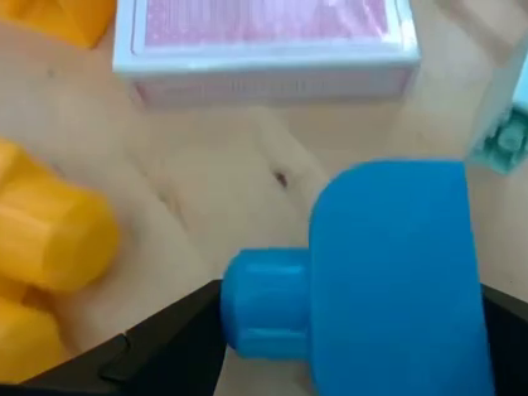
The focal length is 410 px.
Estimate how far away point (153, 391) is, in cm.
6.5
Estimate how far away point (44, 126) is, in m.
0.131
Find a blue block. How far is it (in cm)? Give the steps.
Position in the image: (398, 303)
Edges: (227, 332), (482, 298)
Apparent size = √((482 − 227)² + (332 − 298)²) = 257 px
Physical size ≈ 5.6 cm
Depth = focal length × physical size ÷ apparent size = 410 × 5.6 ÷ 257 = 8.9 cm
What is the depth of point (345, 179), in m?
0.095
